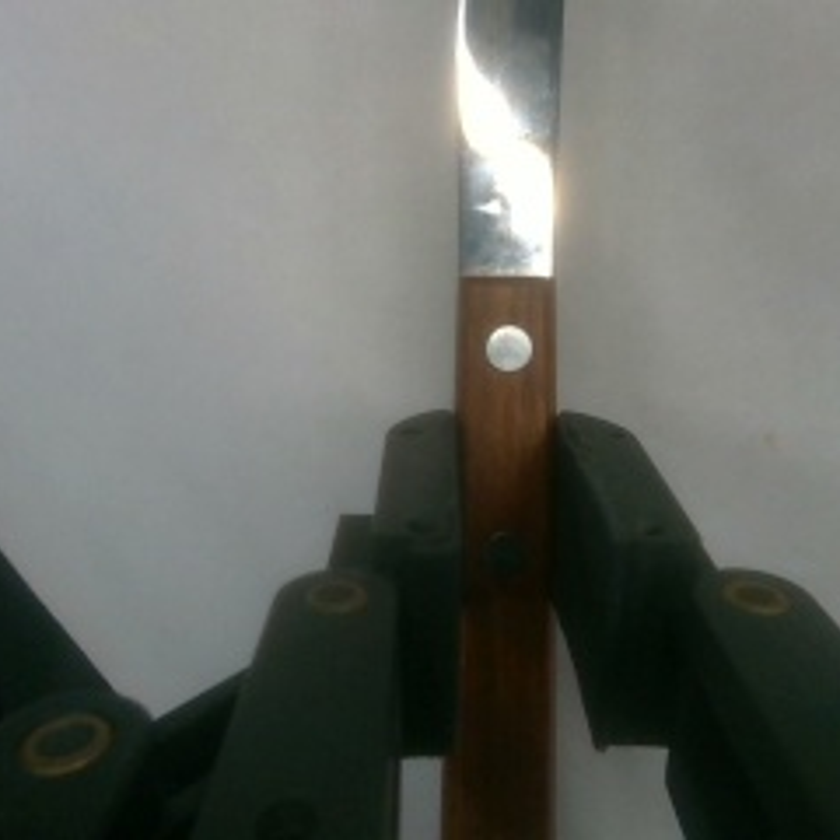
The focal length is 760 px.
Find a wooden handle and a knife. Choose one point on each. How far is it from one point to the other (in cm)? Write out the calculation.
Wooden handle: pixel (495, 775), depth ≈ 9.1 cm
Knife: pixel (505, 57), depth ≈ 9.6 cm
Difference across the image ≈ 8.9 cm
Depth difference = 9.6 − 9.1 = 0.5 cm
Straight-line distance = √(difference across the image² + depth difference²) = √(8.9² + 0.5²) = 8.9 cm
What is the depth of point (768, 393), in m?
0.121
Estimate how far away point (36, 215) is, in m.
0.137
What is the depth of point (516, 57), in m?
0.096
